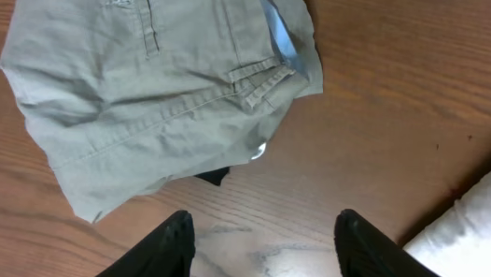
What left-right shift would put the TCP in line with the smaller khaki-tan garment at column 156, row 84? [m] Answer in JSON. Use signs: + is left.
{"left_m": 0.096}
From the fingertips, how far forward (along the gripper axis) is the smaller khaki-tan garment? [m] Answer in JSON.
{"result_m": 0.182}
